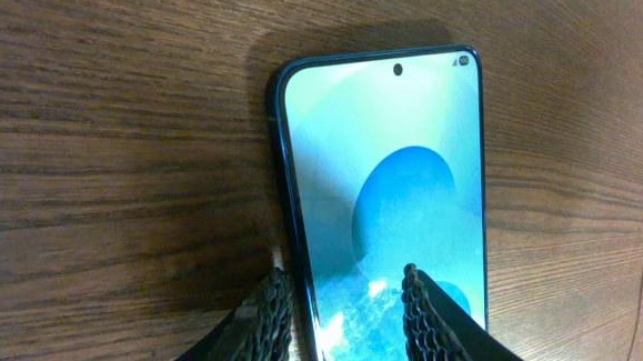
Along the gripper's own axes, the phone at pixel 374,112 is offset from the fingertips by 8 mm to the right, 41 mm up and 24 mm forward.
